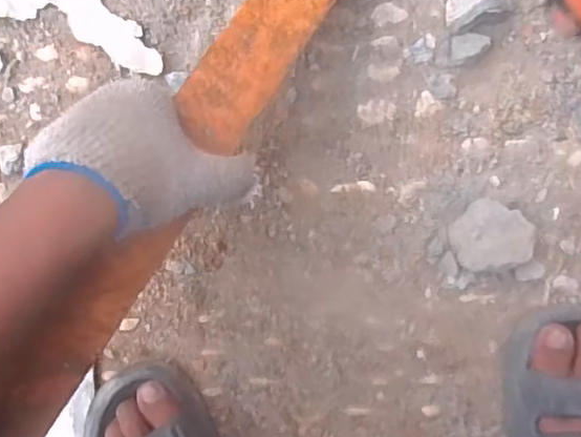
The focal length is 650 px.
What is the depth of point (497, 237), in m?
0.518
